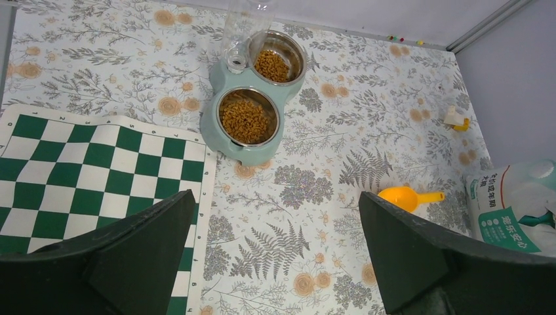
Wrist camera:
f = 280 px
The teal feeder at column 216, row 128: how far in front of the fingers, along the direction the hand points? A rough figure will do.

276 mm.

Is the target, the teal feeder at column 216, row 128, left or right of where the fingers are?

Left.

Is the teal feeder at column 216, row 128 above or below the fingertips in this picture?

Above.

